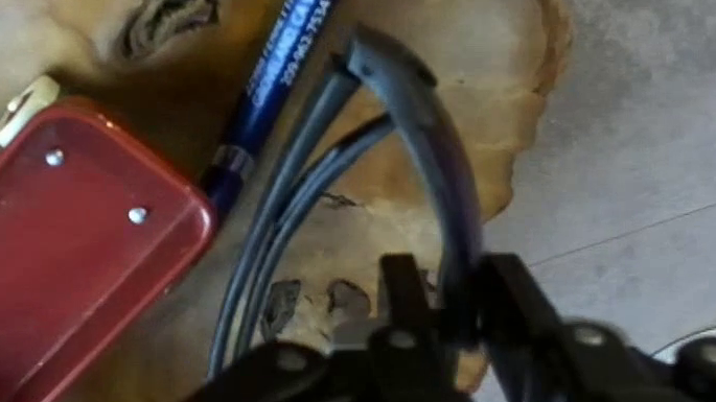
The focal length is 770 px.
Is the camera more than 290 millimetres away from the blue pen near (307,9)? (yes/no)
no
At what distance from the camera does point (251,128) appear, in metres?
approx. 0.206 metres
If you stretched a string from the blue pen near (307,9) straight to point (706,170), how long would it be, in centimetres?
approx. 16.6 centimetres
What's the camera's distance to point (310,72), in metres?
approx. 0.208 metres
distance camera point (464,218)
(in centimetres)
approx. 15.4 centimetres
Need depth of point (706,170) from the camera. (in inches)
approx. 11.0 inches
